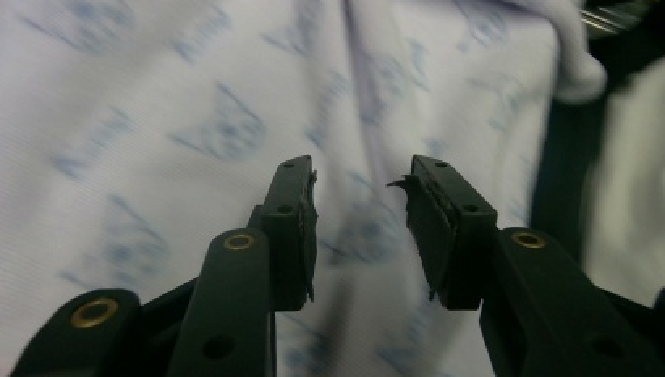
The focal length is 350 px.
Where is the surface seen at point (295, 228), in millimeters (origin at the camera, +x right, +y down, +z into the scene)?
(-8, 9, 78)

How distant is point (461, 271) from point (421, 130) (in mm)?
68

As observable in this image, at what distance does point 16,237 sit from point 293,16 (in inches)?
4.82

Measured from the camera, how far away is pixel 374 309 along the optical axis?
0.120m

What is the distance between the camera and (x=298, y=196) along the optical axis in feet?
0.278

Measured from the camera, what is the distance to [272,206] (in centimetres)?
8.1

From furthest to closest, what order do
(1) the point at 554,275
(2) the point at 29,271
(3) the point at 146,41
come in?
(3) the point at 146,41
(2) the point at 29,271
(1) the point at 554,275

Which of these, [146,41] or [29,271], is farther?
[146,41]

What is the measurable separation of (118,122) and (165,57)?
3.0 cm

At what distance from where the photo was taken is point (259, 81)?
0.423 feet

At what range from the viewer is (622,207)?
157 millimetres

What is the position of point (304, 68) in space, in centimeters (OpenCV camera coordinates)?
(-1.0, -4.6, 13.4)

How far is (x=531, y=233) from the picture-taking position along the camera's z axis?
7.5cm

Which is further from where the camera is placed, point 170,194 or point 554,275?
point 170,194

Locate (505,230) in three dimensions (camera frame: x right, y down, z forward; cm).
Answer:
(3.8, 0.9, 7.6)

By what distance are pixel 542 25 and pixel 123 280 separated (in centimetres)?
19.5

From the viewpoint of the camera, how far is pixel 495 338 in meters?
0.071

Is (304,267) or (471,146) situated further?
(471,146)

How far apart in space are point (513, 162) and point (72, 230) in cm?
16.0

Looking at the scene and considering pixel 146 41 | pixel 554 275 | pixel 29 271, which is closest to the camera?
pixel 554 275

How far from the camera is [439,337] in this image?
0.349ft

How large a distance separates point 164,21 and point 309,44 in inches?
2.23

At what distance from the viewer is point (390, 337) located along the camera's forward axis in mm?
120
